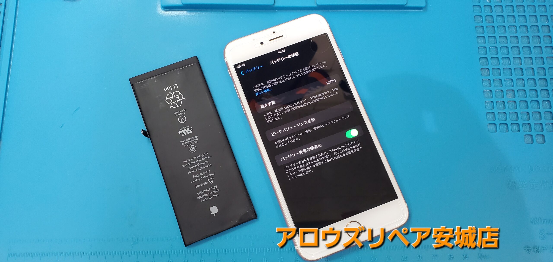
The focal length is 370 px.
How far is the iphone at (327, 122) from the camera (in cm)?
24.8
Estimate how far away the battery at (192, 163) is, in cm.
24.6
